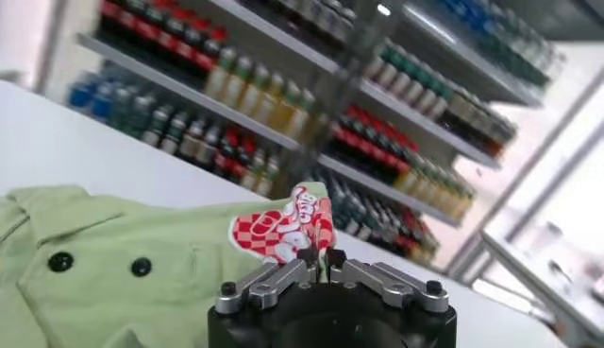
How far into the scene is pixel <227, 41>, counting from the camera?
137.8 centimetres
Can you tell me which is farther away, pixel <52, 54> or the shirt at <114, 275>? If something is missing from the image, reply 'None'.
pixel <52, 54>
